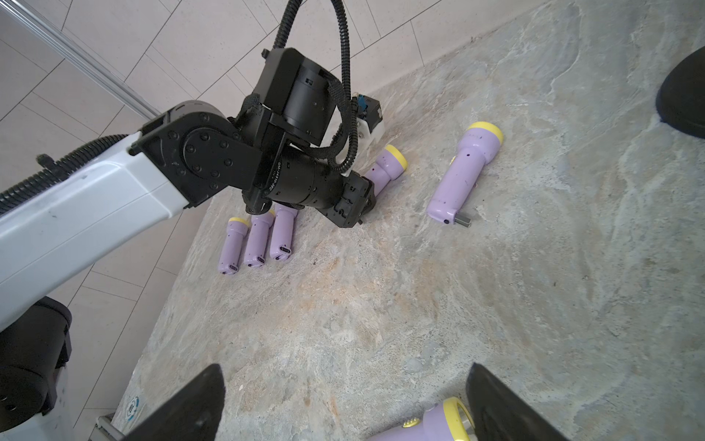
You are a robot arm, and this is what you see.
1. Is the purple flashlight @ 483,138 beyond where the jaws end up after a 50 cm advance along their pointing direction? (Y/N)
N
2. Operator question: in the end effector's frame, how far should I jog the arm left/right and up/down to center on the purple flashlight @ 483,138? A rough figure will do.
Right: 17 cm / up: 5 cm
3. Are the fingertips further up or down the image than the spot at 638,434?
Up
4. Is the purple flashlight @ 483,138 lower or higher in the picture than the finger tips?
Higher
